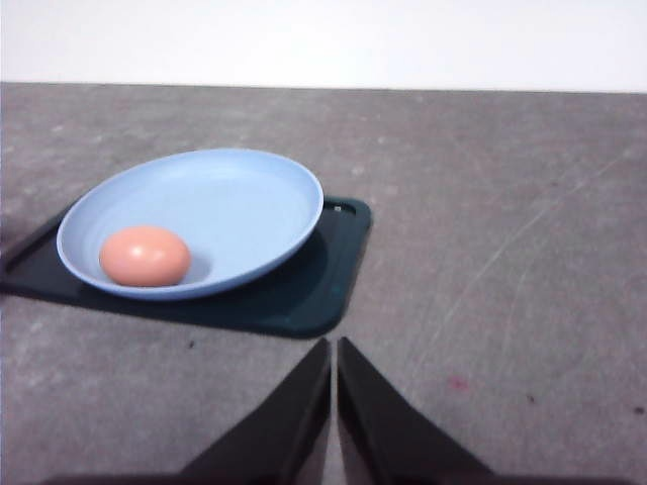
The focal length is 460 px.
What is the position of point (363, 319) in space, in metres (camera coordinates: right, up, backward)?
(0.020, -0.051, -0.295)

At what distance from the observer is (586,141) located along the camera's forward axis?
51.2cm

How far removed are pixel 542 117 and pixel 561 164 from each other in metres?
0.14

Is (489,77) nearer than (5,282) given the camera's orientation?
No

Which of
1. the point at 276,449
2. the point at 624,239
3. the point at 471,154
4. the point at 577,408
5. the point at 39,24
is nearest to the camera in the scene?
the point at 276,449

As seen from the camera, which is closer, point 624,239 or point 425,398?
point 425,398

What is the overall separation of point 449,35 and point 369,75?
124 millimetres

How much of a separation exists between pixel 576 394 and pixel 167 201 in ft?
1.12

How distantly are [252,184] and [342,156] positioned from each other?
0.13 m

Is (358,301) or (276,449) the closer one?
(276,449)

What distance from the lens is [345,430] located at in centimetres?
9.9

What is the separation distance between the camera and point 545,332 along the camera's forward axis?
0.28 metres

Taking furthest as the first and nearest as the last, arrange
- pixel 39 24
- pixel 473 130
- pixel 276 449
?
1. pixel 39 24
2. pixel 473 130
3. pixel 276 449

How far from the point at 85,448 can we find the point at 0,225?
0.901 feet

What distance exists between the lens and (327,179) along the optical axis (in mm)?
460

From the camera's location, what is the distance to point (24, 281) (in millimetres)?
328

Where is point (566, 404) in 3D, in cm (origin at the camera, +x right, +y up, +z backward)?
(12.2, -8.5, -23.9)

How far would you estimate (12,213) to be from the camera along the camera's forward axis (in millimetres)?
424

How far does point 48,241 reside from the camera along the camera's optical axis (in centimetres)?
37.5

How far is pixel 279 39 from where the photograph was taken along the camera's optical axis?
68.8 centimetres

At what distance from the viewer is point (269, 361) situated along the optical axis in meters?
0.27

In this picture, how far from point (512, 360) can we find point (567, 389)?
31 millimetres

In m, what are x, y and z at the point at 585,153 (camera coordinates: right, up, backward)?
(0.270, 0.094, -0.489)
